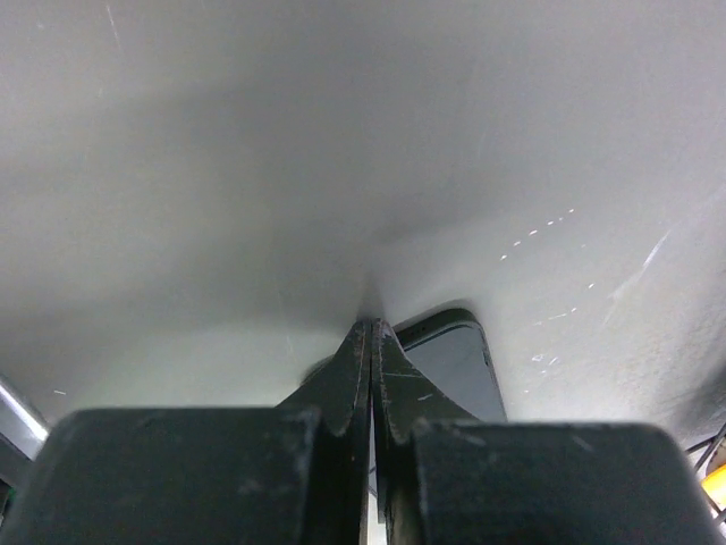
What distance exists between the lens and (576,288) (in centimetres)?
16.7

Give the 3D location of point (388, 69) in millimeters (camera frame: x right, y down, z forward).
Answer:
(4, -46, 99)

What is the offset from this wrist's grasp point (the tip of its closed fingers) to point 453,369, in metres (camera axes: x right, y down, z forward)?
(0.031, 0.017, 0.017)

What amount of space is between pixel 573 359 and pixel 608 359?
0.078 feet

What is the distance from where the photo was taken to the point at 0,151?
88 mm

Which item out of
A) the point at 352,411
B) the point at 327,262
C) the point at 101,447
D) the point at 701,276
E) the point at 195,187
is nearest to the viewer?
the point at 101,447

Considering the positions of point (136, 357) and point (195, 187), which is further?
point (136, 357)

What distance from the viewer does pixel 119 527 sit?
0.030 m

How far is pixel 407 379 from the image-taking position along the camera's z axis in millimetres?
93

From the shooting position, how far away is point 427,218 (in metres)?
0.128

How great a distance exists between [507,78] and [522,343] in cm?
10.8

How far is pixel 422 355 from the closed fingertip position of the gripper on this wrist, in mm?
21

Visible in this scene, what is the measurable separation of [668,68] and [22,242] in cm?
16.9

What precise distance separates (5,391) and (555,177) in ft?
0.554

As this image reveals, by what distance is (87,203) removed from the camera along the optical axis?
0.099m

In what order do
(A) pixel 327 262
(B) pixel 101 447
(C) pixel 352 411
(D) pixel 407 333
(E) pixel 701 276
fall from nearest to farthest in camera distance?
(B) pixel 101 447, (C) pixel 352 411, (A) pixel 327 262, (D) pixel 407 333, (E) pixel 701 276

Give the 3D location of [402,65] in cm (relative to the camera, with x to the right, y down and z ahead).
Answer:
(0.8, -4.7, 10.0)

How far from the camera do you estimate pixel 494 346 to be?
17.6cm

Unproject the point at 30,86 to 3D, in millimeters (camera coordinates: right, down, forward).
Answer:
(-64, -35, 83)

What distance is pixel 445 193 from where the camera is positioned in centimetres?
12.4

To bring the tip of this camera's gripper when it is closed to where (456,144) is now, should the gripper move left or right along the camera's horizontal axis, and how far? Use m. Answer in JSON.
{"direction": "right", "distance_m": 0.022}

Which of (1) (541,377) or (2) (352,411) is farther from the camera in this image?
(1) (541,377)

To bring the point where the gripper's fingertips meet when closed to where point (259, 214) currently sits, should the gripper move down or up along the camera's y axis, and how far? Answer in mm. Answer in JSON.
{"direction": "up", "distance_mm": 34}

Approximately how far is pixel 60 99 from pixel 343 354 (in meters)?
0.079

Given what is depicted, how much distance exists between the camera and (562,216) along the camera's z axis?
0.142m

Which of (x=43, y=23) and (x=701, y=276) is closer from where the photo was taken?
(x=43, y=23)

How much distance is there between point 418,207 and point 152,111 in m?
0.069
